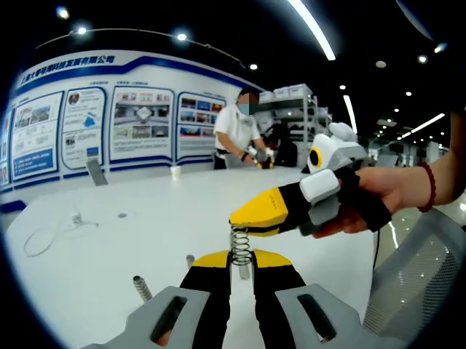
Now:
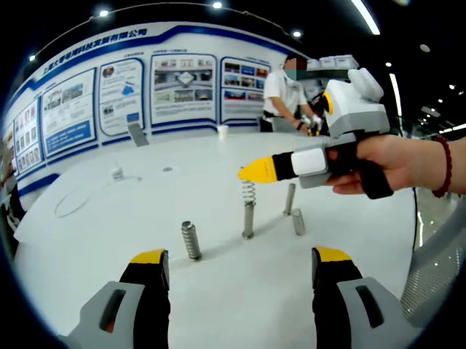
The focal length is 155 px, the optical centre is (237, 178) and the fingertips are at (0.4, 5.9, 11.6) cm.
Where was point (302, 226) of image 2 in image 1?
[247, 271]
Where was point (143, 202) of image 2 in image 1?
[101, 251]
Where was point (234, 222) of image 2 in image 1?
[182, 273]
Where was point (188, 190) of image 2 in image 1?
[141, 240]
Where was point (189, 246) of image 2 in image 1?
[144, 296]
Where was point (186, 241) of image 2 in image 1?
[139, 292]
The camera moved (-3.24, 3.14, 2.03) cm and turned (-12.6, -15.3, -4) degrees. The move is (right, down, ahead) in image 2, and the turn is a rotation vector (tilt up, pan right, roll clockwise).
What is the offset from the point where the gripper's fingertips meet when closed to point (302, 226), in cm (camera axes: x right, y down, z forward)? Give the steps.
Same point in image 1: (247, 271)
Lens distortion: too large to triangulate
Depth ~ 22.0 cm
Right of the camera ~ 10.3 cm
Down from the camera ~ 7.6 cm
From the fingertips = (right, down, depth) - fingertips = (10.3, 7.6, 22.0) - (0.4, 5.9, 11.6) = (9.9, 1.7, 10.4) cm
Between the fingers? no
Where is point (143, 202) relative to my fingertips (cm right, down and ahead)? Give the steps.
Same point in image 1: (101, 251)
Lens distortion: too large to triangulate
Depth ~ 28.4 cm
Right of the camera ~ -19.9 cm
Down from the camera ~ 5.2 cm
From the fingertips = (right, down, depth) - fingertips = (-19.9, 5.2, 28.4) - (0.4, 5.9, 11.6) = (-20.3, -0.7, 16.8) cm
Between the fingers? no
